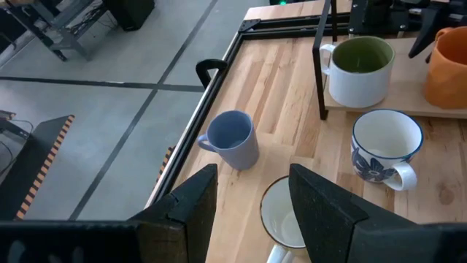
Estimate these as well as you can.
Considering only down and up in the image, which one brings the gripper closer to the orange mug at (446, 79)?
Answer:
Up
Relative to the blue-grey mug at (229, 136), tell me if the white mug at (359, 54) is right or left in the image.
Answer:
Right
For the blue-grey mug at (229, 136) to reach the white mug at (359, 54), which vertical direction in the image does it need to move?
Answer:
Up
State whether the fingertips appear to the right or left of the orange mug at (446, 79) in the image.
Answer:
Left
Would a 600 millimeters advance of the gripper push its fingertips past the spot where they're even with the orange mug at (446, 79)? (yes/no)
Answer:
Yes
